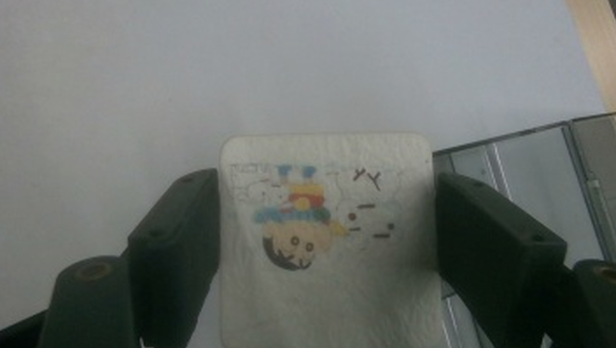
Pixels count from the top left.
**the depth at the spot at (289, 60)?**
188 mm

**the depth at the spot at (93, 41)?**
155 mm

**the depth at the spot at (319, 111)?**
190 mm

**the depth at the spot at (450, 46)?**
230 mm

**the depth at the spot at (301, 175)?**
88 mm

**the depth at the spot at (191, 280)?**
71 mm

